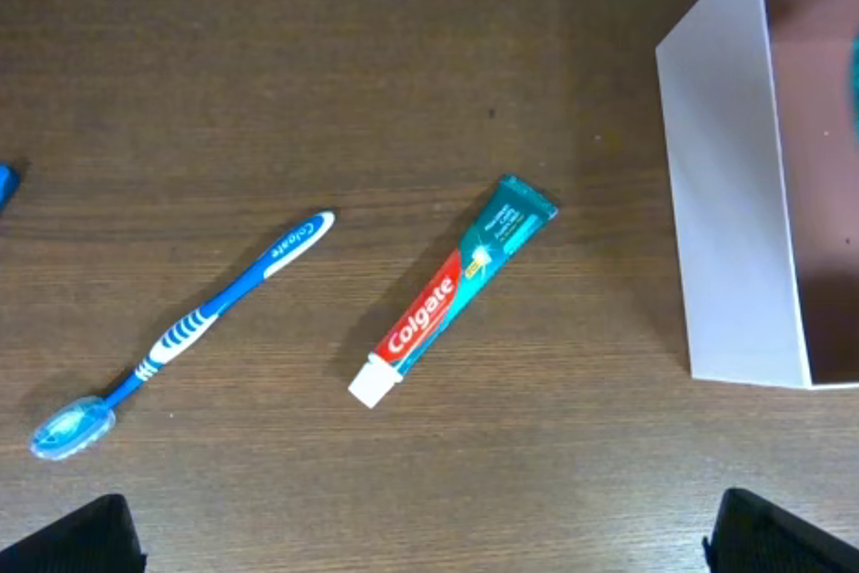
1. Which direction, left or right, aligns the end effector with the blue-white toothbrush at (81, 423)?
Left for the blue-white toothbrush at (81, 423).
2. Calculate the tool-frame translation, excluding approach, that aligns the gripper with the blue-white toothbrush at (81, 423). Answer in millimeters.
To center the blue-white toothbrush at (81, 423) on the tool axis, the gripper moves 169 mm left and 102 mm down.
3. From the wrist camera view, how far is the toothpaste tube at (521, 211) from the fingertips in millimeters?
The fingertips are 244 mm from the toothpaste tube at (521, 211).
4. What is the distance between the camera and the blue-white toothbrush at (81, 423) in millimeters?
The depth is 288 mm.
